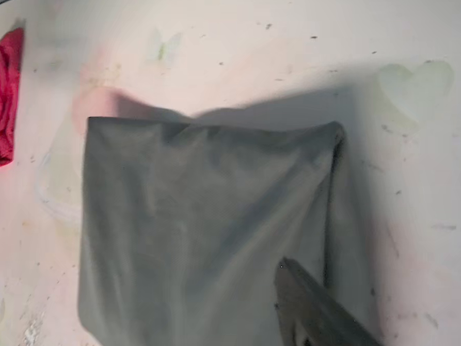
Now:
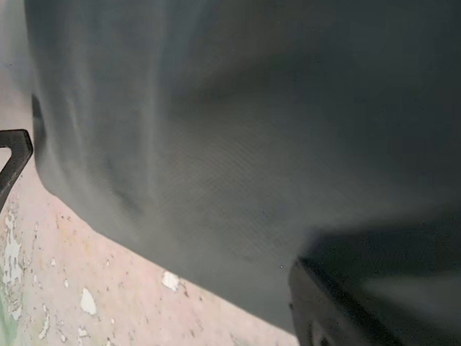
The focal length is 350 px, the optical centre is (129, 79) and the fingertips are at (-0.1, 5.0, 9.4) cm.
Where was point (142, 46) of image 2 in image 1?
[170, 259]
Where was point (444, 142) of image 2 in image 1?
out of view
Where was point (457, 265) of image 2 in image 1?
out of view
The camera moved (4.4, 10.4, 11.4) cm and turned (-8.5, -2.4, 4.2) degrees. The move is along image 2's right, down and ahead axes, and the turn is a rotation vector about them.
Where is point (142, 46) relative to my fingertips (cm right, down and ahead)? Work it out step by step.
Match in image 1: (170, 259)
Lens distortion: small, but non-square pixels can throw off triangulation
Depth ~ 15.1 cm
Right of the camera = (x - centre x) * depth / focal length = (142 - 129) * 15.1 / 350 = 0.6 cm
Down from the camera = (y - centre y) * depth / focal length = (46 - 79) * 15.1 / 350 = -1.4 cm
From the fingertips = (right, down, depth) - fingertips = (0.6, -1.4, 15.1) - (-0.1, 5.0, 9.4) = (0.7, -6.4, 5.7) cm
Between the fingers? no
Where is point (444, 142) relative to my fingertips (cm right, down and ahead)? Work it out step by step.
Match in image 1: out of view, so can't triangulate
Depth ~ 8.1 cm
Right of the camera ~ 7.3 cm
Down from the camera ~ 1.3 cm
From the fingertips = (right, down, depth) - fingertips = (7.3, 1.3, 8.1) - (-0.1, 5.0, 9.4) = (7.4, -3.7, -1.3) cm
Between the fingers? no
